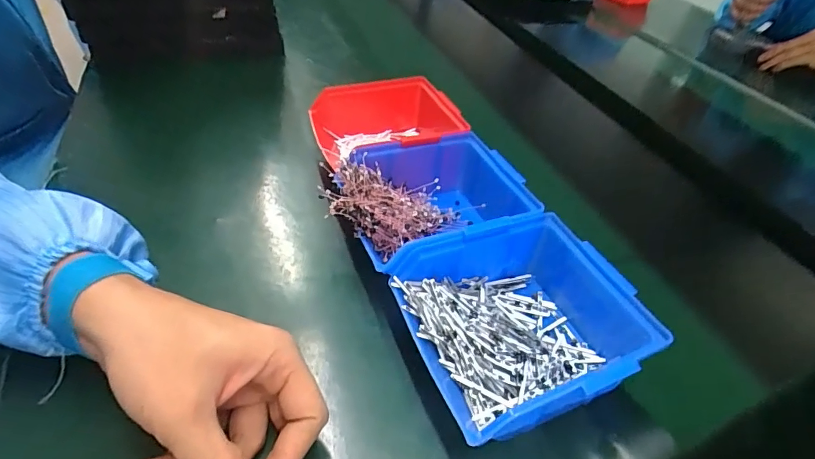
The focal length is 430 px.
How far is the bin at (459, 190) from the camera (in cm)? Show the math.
Opposite edges: (362, 244), (520, 174)
True size: about 14.6 cm
Size in the image = sqrt((520 - 362)^2 + (244 - 174)^2) = 173 px
Distance = focal length * true size / size in the image = 430 * 14.6 / 173 = 36.3 cm
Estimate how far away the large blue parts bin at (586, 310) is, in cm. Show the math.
Opposite edges: (434, 382), (630, 284)
True size: about 14.8 cm
Size in the image = sqrt((630 - 434)^2 + (382 - 284)^2) = 219 px
Distance = focal length * true size / size in the image = 430 * 14.8 / 219 = 29.1 cm
